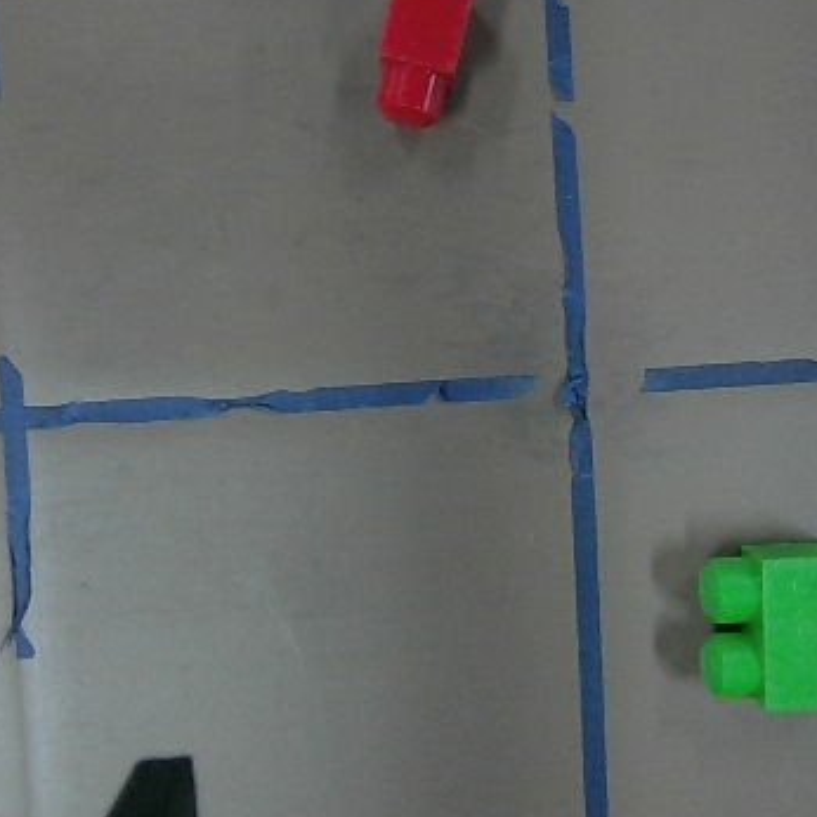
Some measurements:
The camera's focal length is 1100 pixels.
Suppose a detector swapped the horizontal pixel positions of the green block located at column 782, row 626 and the red block located at column 423, row 46, with x growing rightward. Would the x-value it gives the green block located at column 782, row 626 be too small or too large?
too small
If a robot sorting these two by position mixed up its rule and ordered them right-to-left instead of left-to-right, which comes first, the red block located at column 423, row 46 or the green block located at column 782, row 626?
the green block
If the picture loses rows of pixels from its bottom, does the green block located at column 782, row 626 outlast the red block located at column 423, row 46?
no
